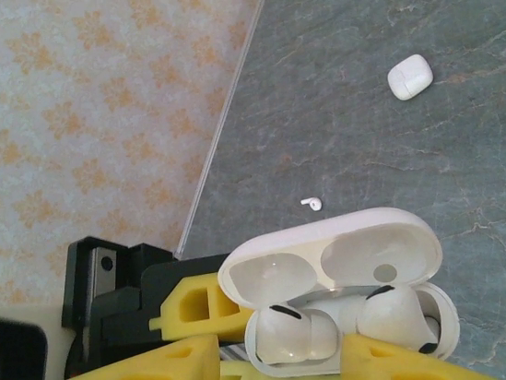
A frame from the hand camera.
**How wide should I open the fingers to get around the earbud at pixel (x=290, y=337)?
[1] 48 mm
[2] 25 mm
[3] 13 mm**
3

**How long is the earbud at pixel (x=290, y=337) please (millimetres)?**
22 mm.

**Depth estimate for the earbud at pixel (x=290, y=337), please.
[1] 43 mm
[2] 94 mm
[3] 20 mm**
2

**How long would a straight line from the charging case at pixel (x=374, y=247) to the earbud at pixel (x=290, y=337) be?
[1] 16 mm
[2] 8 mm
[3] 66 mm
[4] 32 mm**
4

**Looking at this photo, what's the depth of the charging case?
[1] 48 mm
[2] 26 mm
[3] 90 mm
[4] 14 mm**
3

